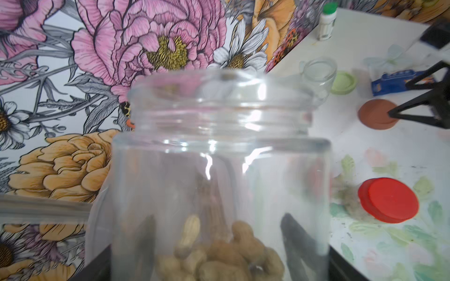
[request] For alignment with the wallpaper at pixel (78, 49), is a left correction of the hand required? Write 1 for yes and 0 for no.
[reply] 1
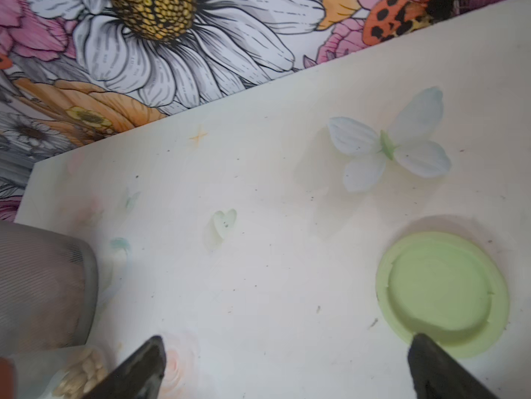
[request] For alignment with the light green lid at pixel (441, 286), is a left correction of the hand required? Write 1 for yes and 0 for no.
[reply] 0
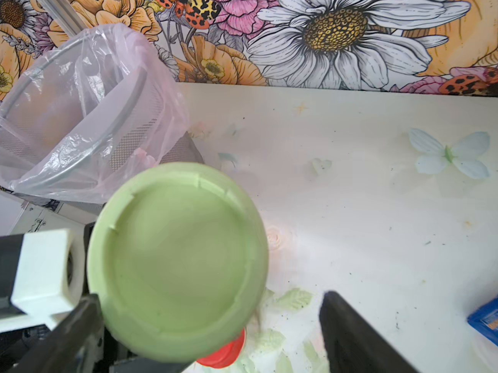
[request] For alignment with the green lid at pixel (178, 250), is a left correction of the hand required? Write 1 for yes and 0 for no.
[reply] 1
